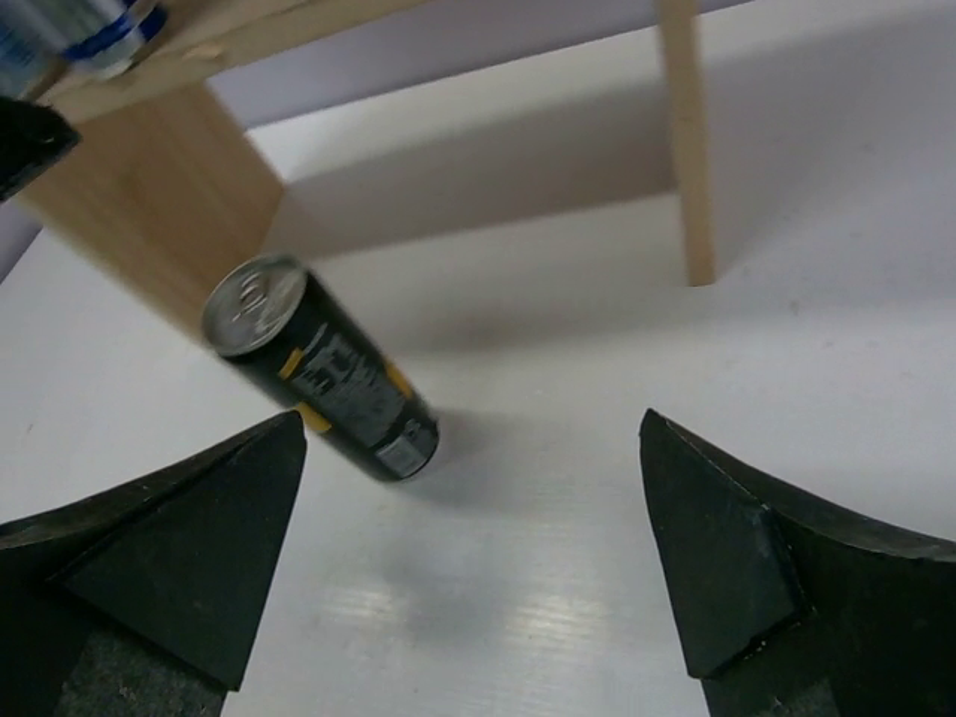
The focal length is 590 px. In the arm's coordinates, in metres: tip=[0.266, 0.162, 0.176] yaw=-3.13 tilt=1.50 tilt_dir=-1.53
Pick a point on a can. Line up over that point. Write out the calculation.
Can: pixel (274, 321)
Spot straight below the gripper: (612, 587)
Error right in the picture ≈ -0.099 m
Error up in the picture ≈ 0.079 m
Picture right, in the arm's axes = (cos(yaw), sin(yaw)) = (cos(-3.13), sin(-3.13)) = (-1.000, -0.012)
Picture up, in the arm's axes = (-sin(yaw), cos(yaw)) = (0.012, -1.000)
Move = error right × picture right + error up × picture up = -0.099 × (-1.000, -0.012) + 0.079 × (0.012, -1.000) = (0.100, -0.078) m
New position = tip + move = (0.266, 0.162) + (0.100, -0.078) = (0.366, 0.084) m
Distance to move = √(0.100² + (-0.078)²) = 0.127 m
Lined up before moving (within 0.02 m)? 0.127 ≥ 0.02, so no
